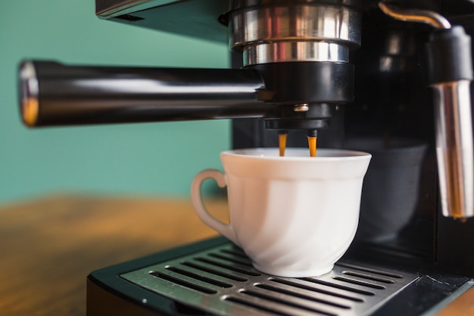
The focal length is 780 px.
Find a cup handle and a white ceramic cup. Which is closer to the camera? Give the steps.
Cup handle: pixel (201, 206), depth ≈ 46.5 cm
White ceramic cup: pixel (289, 206), depth ≈ 40.6 cm
Depths: 40.6 < 46.5
Closer to the camera: white ceramic cup
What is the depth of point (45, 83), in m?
0.328
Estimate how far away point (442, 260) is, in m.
0.446
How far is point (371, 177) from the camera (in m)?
0.477
